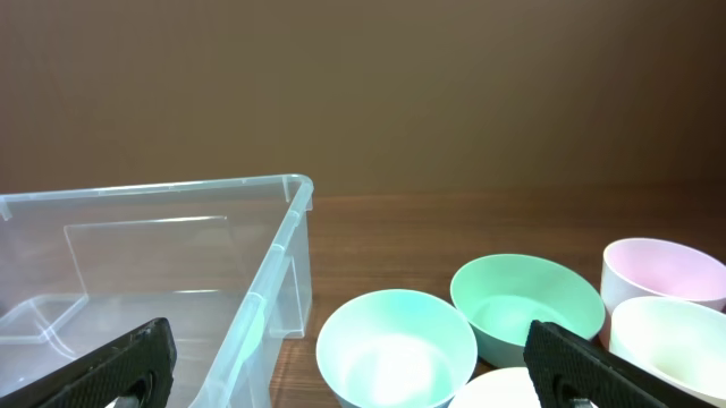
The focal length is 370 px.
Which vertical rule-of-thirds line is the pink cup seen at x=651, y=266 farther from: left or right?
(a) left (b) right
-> (a) left
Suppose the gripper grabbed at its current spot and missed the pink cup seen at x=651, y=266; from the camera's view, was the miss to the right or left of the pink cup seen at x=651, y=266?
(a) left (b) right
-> (a) left
